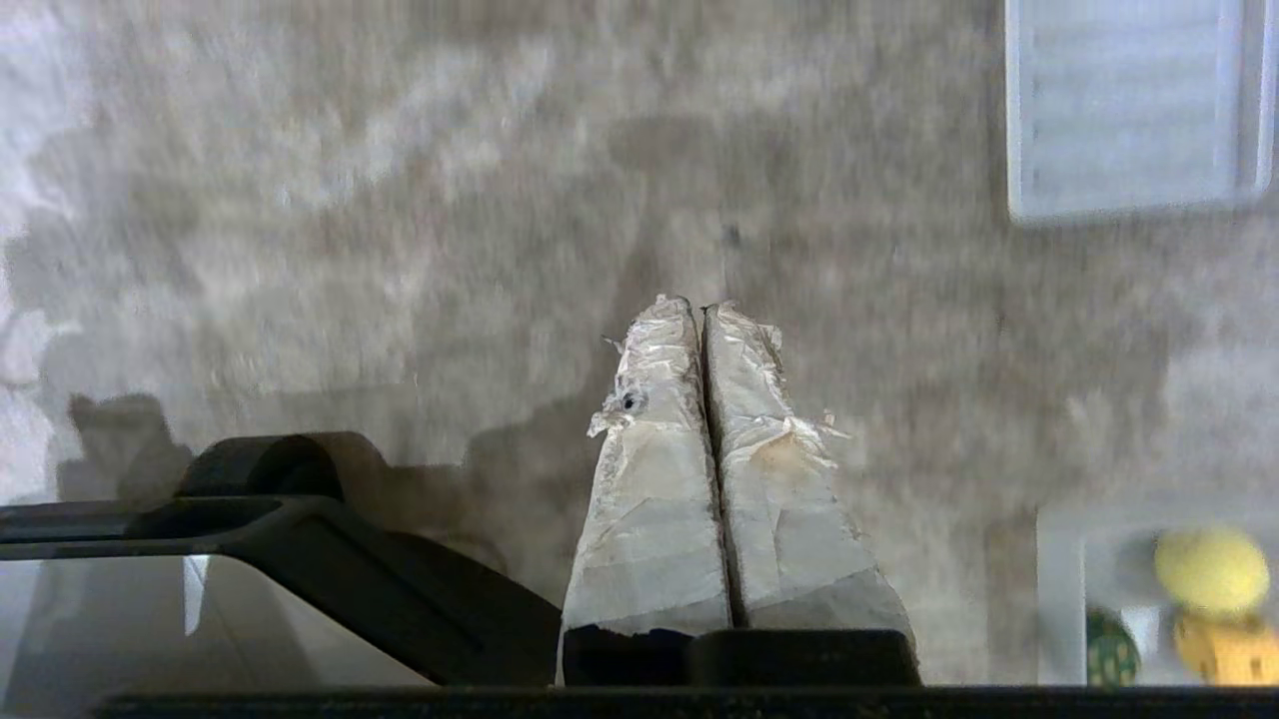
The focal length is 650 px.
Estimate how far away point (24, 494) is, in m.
0.583
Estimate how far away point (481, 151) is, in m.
0.508
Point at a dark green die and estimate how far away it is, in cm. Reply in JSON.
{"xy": [1111, 650], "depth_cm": 48.4}
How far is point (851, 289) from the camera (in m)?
0.505
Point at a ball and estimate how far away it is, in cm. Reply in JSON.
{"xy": [1212, 572], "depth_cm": 47.0}
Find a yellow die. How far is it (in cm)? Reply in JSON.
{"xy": [1228, 647], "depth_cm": 48.0}
